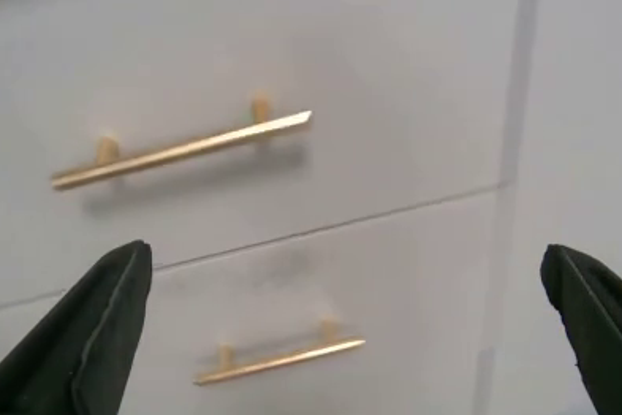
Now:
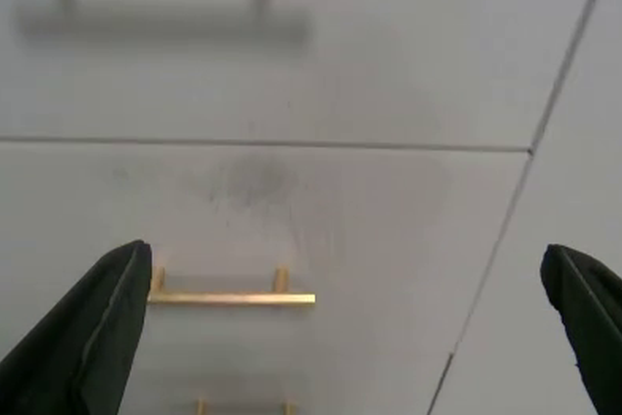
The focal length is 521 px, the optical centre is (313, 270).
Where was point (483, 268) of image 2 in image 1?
[487, 279]
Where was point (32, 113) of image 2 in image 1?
hidden
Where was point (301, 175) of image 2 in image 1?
[321, 252]
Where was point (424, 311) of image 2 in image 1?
[449, 323]
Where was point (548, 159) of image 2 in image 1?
[512, 189]
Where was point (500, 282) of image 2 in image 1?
[505, 285]
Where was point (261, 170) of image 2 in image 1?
[290, 257]
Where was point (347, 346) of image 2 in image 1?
[392, 365]
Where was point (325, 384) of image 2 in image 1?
[381, 400]
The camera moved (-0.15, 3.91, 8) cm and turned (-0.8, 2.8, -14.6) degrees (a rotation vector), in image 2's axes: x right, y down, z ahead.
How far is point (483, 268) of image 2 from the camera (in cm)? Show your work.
In image 1: (487, 279)
Lens distortion: small
With the camera's turn undone = (487, 279) rotated by (0.8, -2.8, 14.6) degrees = (452, 311)
Disparity in y = 311 - 268 = 43 px
Pixels from centre = 311 - 270 = 41 px
Depth = (focal length * move down - pixels from centre * move ahead) / disparity = (521 * 3.91 - 41 * 8) / 43 = (2037.11 - 328) / 43 = 1709.11 / 43 = 39.7 cm
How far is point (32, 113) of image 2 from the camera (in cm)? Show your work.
In image 1: hidden, so can't triangulate
Estimated depth ~ 28.6 cm
